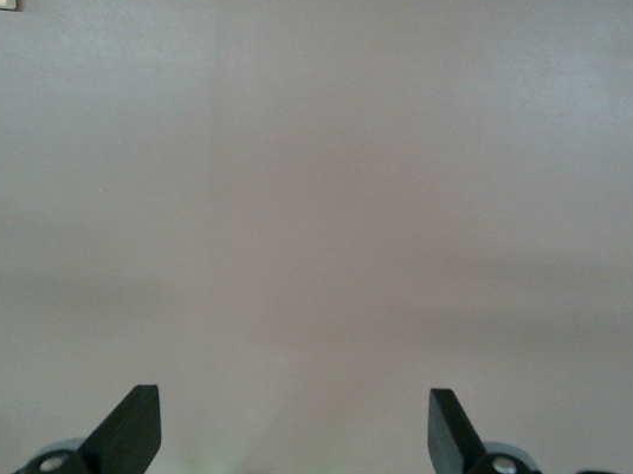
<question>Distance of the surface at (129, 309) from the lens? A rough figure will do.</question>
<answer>Roughly 63 cm.</answer>
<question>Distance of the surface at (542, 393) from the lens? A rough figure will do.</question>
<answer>About 63 cm from the camera.</answer>
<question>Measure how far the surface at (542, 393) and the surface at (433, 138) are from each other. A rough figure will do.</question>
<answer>My estimate is 38 cm.</answer>
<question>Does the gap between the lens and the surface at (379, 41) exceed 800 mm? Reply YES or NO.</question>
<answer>NO.</answer>
